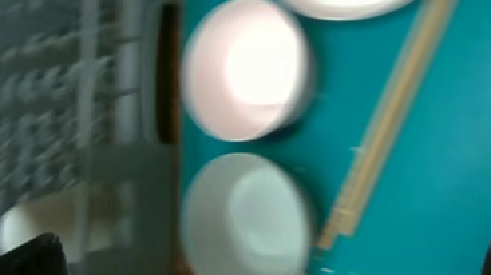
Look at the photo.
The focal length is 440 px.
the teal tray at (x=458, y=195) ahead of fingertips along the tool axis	177 mm.
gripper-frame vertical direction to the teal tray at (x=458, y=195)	Down.
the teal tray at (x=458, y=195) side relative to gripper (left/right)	Right.
